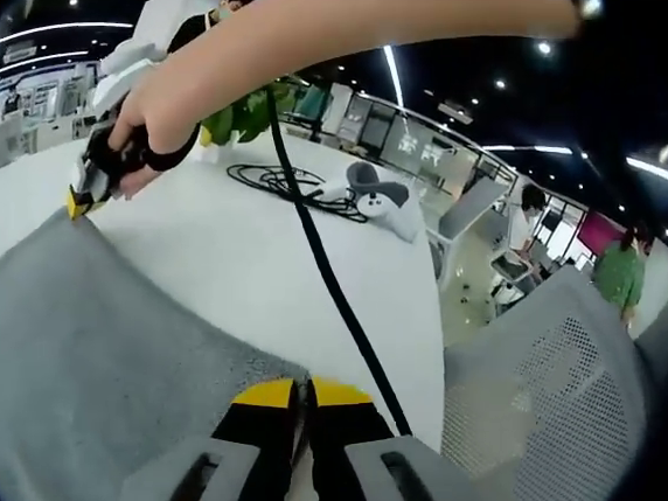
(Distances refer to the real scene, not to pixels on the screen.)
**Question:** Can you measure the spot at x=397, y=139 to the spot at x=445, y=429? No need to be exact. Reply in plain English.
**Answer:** They're about 229 inches apart.

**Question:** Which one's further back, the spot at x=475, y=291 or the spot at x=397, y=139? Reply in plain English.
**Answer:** The spot at x=397, y=139 is further.

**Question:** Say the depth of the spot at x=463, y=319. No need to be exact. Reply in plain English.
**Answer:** I'd say 75 inches.

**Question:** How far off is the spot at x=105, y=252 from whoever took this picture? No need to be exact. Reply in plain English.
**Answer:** It's roughly 7 inches from the lens.

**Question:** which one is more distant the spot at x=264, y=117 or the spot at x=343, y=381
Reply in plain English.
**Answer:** The spot at x=264, y=117, it's more distant.

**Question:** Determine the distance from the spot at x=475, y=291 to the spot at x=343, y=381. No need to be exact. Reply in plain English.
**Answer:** I'd say 112 inches.

